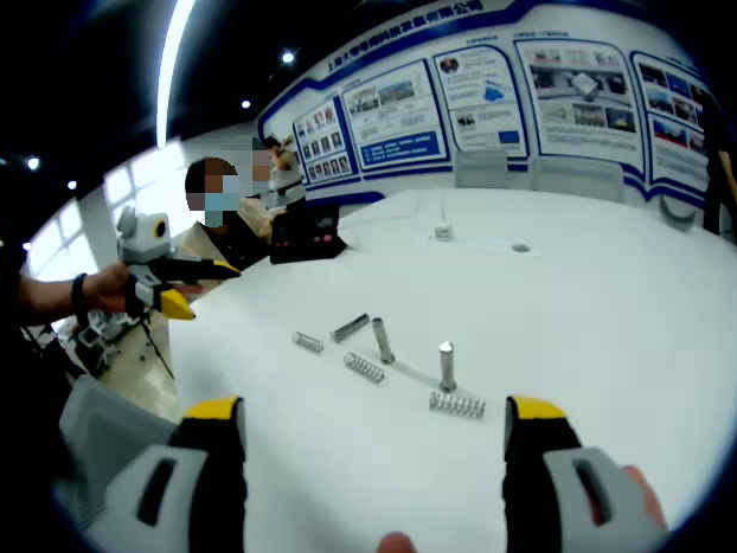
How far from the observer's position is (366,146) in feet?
8.501

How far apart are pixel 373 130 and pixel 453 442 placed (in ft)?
9.336

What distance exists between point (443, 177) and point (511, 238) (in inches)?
78.17

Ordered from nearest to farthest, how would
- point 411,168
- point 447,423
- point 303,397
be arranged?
point 447,423 → point 303,397 → point 411,168

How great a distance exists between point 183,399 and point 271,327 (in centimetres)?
20.0

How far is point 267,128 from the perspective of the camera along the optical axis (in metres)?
3.672

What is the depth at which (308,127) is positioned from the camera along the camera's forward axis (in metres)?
3.006

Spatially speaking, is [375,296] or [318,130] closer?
[375,296]

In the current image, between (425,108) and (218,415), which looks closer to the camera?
(218,415)

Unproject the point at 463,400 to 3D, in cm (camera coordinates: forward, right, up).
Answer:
(18.9, 8.4, -11.0)

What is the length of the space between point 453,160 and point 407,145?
0.520 m

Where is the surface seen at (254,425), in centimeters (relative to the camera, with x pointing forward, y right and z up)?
(21.8, -12.8, -16.3)

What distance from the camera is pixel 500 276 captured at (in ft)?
1.171

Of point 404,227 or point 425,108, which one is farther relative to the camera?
point 425,108

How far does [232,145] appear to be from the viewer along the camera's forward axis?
11.888 feet

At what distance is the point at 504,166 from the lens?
5.127 feet

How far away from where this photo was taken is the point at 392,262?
0.497 m

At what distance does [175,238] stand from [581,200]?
4.760m

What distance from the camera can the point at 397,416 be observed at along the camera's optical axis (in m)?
0.202

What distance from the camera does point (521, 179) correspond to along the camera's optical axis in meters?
1.678

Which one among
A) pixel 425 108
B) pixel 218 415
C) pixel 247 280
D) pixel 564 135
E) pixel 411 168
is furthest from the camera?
pixel 411 168

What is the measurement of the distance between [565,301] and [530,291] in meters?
0.058

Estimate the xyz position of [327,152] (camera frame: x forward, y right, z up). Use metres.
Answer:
(3.035, -0.559, 1.680)
